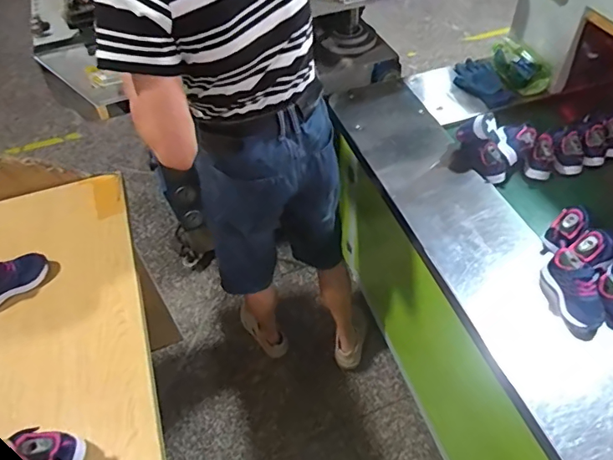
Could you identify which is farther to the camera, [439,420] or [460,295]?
[439,420]

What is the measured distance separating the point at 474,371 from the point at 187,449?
911mm

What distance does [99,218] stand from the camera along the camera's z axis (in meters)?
1.050

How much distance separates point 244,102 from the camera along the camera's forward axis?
0.838 meters

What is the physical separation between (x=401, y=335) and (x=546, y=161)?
2.487ft

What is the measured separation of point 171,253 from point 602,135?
5.209 ft

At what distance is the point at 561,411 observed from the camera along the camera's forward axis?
2.545 feet

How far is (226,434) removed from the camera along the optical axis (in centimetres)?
147.2

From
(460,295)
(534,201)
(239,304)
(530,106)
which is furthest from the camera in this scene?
(239,304)

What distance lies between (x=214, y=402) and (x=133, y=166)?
131.7 centimetres

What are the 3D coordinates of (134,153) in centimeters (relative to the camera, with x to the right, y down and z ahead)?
(-86.0, -38.3, 239.8)

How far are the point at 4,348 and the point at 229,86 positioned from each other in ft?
2.004

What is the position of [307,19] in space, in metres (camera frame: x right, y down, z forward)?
(0.002, -0.364, 0.817)

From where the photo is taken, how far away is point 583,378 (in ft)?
2.651

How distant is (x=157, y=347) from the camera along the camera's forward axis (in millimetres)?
1688

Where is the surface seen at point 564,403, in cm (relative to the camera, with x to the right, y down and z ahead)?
(43.8, 29.4, 78.5)

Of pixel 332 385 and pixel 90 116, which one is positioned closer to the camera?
pixel 90 116

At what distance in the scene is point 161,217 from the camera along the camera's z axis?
2.115m

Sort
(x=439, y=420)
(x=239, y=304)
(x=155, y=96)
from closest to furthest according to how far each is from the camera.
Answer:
(x=155, y=96), (x=439, y=420), (x=239, y=304)

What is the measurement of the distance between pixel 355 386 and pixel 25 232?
1039mm

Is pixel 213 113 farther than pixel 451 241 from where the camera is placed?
No

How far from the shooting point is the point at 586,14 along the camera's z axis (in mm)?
1164

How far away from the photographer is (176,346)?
169.2 cm
